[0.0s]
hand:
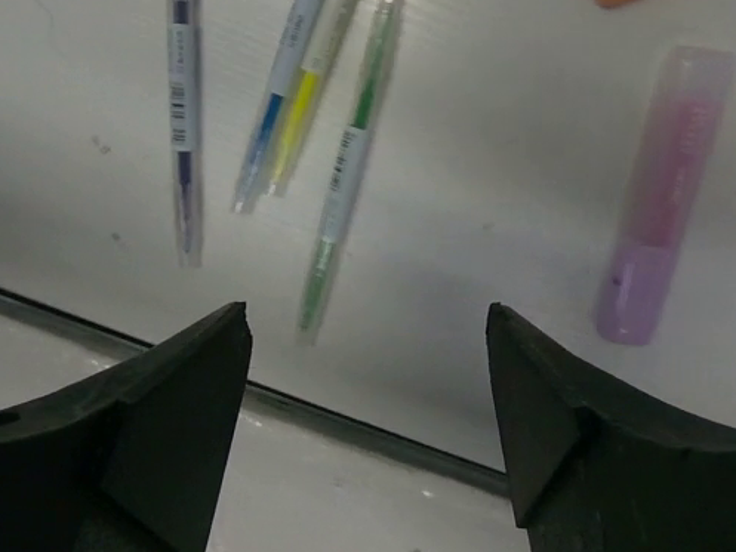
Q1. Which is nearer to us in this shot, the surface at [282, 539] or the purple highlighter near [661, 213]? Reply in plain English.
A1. It looks like the purple highlighter near [661, 213] is nearer.

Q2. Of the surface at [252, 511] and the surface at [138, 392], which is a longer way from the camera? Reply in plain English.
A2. I'd go with the surface at [252, 511].

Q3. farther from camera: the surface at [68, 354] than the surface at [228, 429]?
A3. yes

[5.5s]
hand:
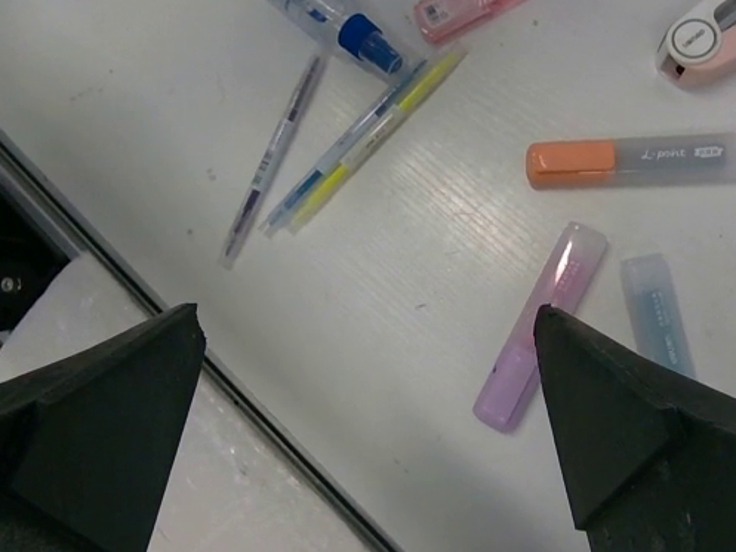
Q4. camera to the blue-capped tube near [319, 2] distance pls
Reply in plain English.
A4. Somewhere near 343 millimetres.

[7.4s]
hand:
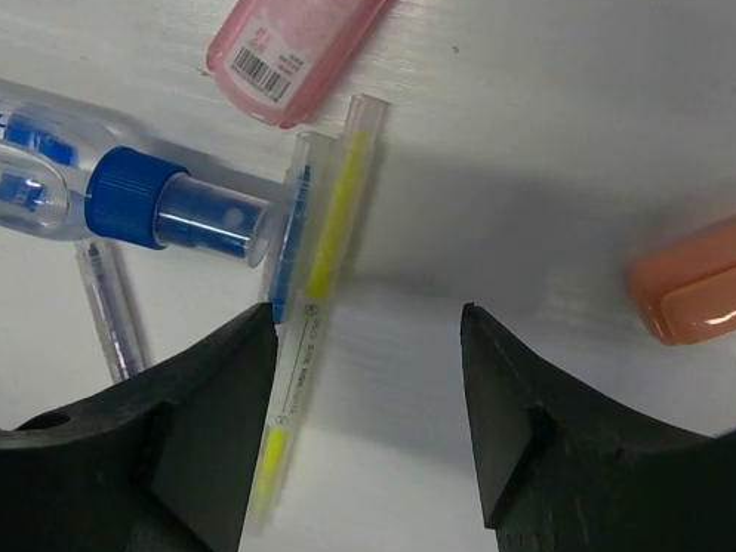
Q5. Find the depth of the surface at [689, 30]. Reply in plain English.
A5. It's roughly 119 millimetres from the lens.

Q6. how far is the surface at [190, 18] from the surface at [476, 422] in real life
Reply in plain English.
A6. Roughly 115 millimetres.

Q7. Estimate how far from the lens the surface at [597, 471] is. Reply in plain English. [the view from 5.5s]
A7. About 105 millimetres from the camera.

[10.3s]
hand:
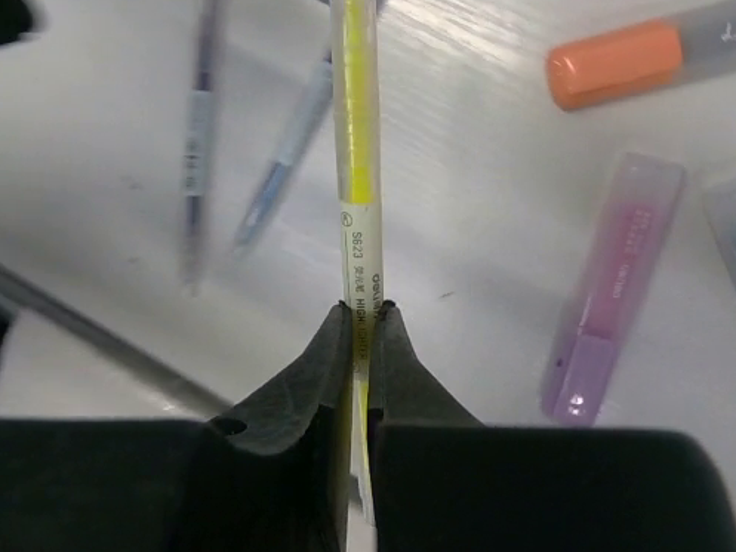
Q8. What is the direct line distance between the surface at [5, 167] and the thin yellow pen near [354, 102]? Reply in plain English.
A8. I get 260 millimetres.

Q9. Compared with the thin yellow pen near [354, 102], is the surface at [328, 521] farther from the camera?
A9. no

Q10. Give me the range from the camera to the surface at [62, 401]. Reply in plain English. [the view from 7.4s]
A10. Somewhere near 201 millimetres.

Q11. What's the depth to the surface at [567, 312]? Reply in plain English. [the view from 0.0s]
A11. Close to 245 millimetres.

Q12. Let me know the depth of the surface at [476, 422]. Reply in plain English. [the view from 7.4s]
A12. The surface at [476, 422] sits about 122 millimetres away.

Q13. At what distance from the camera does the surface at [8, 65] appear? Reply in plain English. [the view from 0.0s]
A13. The camera is 235 millimetres from the surface at [8, 65].

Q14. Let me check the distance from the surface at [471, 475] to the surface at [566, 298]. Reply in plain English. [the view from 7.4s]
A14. They're about 67 millimetres apart.

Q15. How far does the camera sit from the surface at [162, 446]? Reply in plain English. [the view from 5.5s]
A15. Maybe 127 millimetres.

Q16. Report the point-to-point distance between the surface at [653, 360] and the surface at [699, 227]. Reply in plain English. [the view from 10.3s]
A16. Best guess: 59 millimetres.

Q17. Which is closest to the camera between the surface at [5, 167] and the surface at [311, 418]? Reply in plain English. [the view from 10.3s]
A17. The surface at [311, 418] is closest.

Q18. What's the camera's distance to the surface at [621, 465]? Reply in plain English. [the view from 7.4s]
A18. Roughly 47 millimetres from the viewpoint.

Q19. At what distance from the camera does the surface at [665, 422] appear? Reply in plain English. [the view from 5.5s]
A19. Its depth is about 78 millimetres.

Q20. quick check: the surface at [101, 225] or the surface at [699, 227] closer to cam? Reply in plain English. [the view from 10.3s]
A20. Going with the surface at [699, 227].

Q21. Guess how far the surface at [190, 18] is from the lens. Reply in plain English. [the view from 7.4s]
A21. I'd estimate 138 millimetres.

